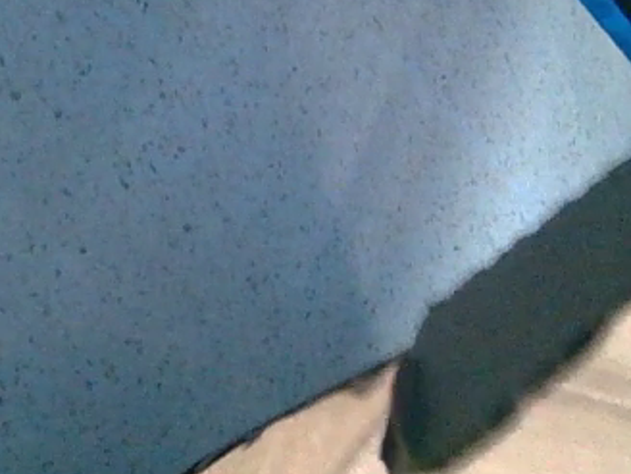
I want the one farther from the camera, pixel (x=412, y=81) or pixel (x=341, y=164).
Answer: pixel (x=412, y=81)
